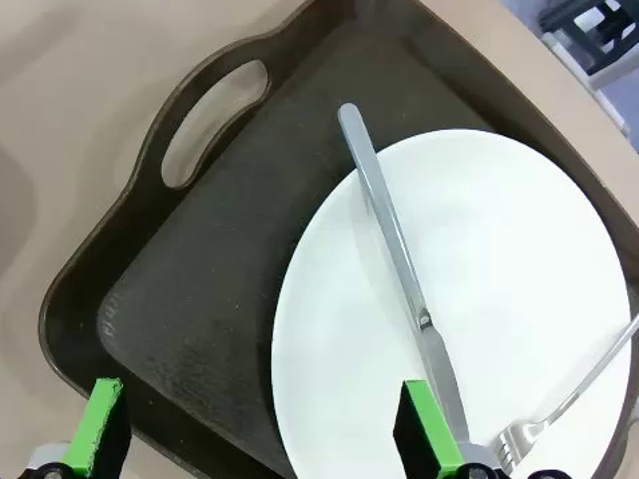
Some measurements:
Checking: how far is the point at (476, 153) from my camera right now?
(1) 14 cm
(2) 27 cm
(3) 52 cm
(2) 27 cm
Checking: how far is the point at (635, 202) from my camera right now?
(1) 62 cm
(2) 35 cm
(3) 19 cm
(2) 35 cm
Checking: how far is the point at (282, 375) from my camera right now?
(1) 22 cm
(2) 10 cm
(1) 22 cm
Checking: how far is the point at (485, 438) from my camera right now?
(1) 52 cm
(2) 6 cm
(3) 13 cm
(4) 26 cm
(4) 26 cm
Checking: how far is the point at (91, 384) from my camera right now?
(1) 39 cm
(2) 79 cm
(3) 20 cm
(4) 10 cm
(3) 20 cm
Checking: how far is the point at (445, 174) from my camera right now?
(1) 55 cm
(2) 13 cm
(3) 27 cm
(3) 27 cm
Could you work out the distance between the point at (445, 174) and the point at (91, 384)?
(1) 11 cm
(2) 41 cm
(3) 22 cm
(3) 22 cm
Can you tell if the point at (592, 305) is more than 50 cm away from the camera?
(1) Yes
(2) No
(2) No
